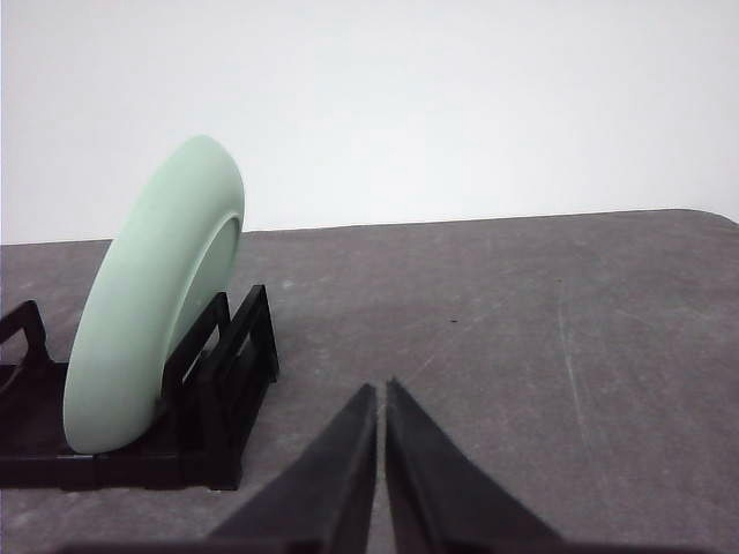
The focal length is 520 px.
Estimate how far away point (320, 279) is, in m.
0.57
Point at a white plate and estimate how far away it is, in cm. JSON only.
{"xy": [168, 262], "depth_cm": 25.0}
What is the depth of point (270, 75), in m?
0.67
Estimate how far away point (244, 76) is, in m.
0.67
